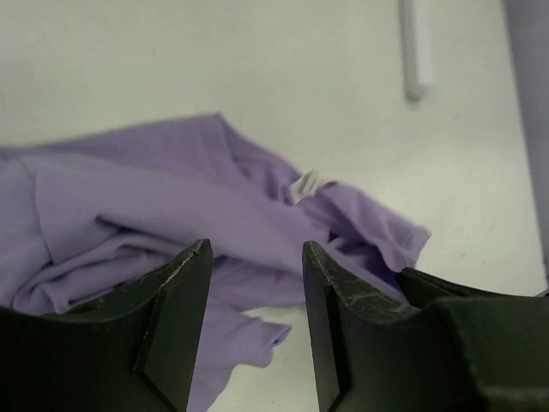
the fabric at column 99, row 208 depth (from camera): 19.5 centimetres
the fabric offset left or right of the jaws: 9.3 centimetres left
